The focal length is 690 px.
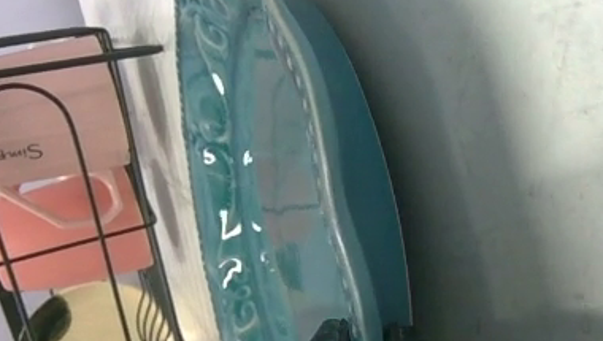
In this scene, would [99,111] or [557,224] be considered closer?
[557,224]

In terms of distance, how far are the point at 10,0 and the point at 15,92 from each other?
1.418ft

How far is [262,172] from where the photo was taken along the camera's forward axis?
0.240 meters

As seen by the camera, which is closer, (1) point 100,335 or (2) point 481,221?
(2) point 481,221

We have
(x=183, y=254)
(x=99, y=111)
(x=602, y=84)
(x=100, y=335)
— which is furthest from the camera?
(x=100, y=335)

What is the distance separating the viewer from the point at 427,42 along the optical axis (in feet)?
0.466

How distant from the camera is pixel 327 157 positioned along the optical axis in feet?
0.426

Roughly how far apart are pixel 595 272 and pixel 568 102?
28mm

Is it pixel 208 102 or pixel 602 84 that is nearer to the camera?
pixel 602 84

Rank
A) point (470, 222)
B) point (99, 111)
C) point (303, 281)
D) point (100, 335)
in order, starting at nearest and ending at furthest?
point (470, 222)
point (303, 281)
point (99, 111)
point (100, 335)

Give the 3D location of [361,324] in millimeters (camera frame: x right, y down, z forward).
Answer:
(11, 28, 122)

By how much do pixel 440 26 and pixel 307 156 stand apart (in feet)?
0.238

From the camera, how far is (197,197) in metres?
0.291

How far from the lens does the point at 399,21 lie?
0.152 meters

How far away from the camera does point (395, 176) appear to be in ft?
0.553

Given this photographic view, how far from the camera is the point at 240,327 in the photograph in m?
0.284

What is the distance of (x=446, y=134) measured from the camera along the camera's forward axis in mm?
142

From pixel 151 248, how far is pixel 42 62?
159 mm

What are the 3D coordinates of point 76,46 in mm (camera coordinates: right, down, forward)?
(-135, -74, 451)

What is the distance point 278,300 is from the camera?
25.9cm

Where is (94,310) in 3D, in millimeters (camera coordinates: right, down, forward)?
(-205, 141, 704)

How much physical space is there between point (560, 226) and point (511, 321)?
0.029 meters

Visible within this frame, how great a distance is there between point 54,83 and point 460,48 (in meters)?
0.356
